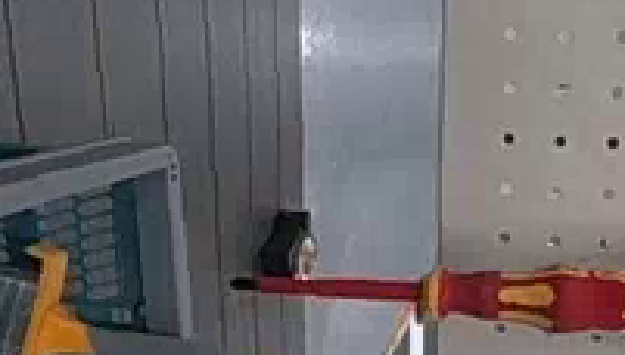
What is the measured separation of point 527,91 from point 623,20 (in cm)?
6.3

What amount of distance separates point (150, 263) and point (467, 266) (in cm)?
17.5

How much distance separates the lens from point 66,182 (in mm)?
283

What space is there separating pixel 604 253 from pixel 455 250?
0.287 feet

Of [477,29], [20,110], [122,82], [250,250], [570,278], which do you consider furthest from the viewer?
[250,250]

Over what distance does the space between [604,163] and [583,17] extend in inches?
3.19

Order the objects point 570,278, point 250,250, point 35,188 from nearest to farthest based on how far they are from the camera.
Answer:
1. point 35,188
2. point 570,278
3. point 250,250

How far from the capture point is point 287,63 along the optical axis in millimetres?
862

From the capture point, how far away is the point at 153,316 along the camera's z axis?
357 mm

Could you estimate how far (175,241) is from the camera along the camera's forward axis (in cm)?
34.9

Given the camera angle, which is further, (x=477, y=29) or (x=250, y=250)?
(x=250, y=250)

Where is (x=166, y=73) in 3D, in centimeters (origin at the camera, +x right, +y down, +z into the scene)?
(-12.3, -9.1, 63.4)

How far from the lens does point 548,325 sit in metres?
0.30

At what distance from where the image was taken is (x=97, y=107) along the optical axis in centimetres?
56.1

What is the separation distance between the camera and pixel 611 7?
0.34 m

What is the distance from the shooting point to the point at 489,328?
39.7cm

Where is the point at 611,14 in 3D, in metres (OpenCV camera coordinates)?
(0.158, -0.088, 0.339)

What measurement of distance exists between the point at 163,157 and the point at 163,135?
12.18 inches

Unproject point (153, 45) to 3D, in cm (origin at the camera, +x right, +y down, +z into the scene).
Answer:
(-12.9, -11.2, 61.4)

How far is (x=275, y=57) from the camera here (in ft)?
2.72

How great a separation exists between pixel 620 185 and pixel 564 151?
1.46 inches

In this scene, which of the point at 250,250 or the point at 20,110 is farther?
the point at 250,250

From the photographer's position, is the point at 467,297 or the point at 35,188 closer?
the point at 35,188
